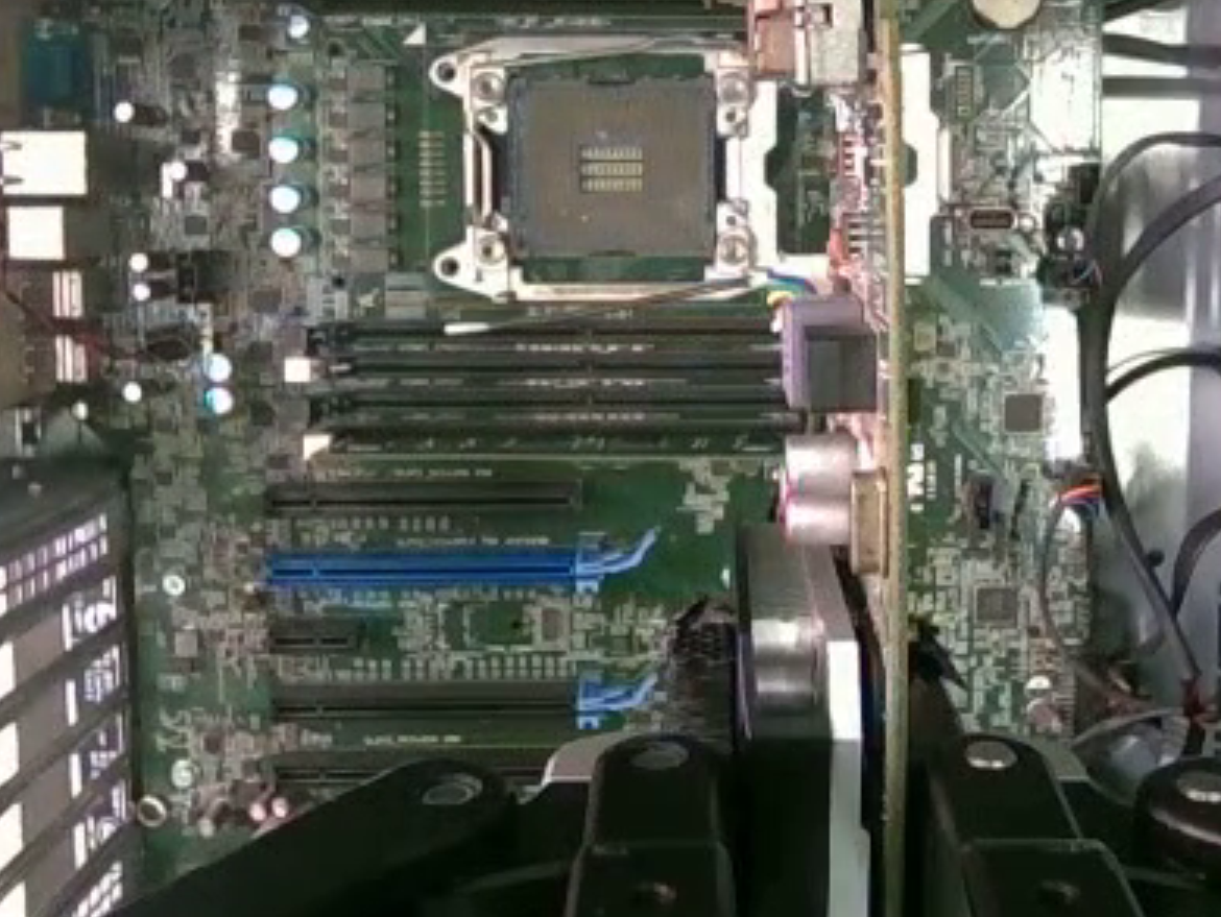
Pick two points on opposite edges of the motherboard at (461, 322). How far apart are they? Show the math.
Actual size ≈ 28.6 cm
Endpoints: (57, 373), (1055, 248)
Size in the image = √((1055 − 57)² + (373 − 248)²) = 1006 px
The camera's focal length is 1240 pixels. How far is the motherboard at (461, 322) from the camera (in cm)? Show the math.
Distance from the camera = focal length × actual size / size in the image = 1240 × 28.6 / 1006 = 35.3 cm
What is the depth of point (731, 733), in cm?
11.9
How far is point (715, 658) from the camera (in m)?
0.136
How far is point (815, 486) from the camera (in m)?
0.139
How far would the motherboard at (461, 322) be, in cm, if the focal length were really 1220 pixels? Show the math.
Distance from the camera = focal length × actual size / size in the image = 1220 × 28.6 / 1006 = 34.7 cm
